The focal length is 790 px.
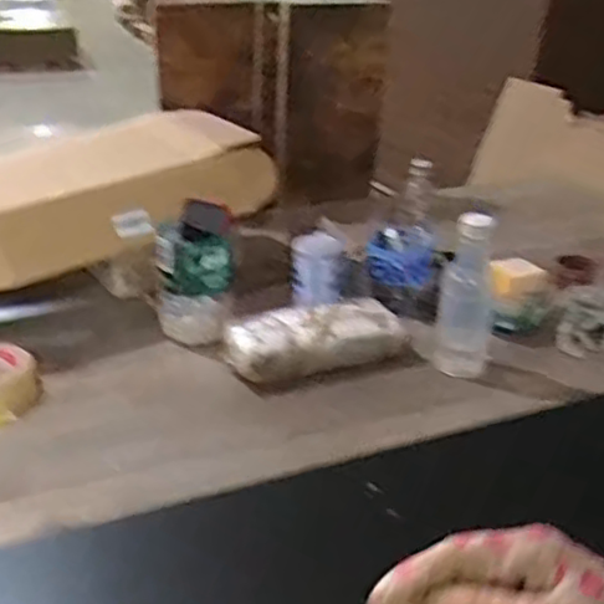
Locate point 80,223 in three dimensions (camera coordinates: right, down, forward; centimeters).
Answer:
(-30.6, -10.8, 109.4)

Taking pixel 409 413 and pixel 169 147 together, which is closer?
pixel 409 413

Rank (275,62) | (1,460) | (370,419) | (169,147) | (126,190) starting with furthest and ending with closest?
(275,62)
(169,147)
(126,190)
(370,419)
(1,460)

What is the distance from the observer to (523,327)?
1191 mm

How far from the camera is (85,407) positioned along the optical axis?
995mm

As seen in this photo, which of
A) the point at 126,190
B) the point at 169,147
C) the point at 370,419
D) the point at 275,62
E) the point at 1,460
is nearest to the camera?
the point at 1,460

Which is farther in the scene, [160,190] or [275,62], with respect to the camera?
[275,62]

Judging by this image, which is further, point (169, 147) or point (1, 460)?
point (169, 147)

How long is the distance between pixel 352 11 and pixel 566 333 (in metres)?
0.839

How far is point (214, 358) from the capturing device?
1.122 meters

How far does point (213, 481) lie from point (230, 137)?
26.49 inches

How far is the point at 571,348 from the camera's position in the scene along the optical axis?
3.854ft

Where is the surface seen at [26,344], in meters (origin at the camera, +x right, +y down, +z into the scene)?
(-0.367, 0.057, 1.053)

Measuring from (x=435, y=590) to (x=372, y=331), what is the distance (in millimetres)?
735

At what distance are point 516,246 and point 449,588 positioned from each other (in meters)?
1.171

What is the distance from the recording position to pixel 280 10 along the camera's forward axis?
149.1 centimetres

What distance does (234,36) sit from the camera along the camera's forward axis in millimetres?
1511

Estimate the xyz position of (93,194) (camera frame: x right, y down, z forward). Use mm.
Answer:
(-283, -146, 1081)

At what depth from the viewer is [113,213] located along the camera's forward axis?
1110 millimetres

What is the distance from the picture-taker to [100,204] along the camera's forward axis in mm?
1097

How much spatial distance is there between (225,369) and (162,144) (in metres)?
0.447

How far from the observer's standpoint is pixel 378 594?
0.374 meters

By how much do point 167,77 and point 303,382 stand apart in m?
0.722
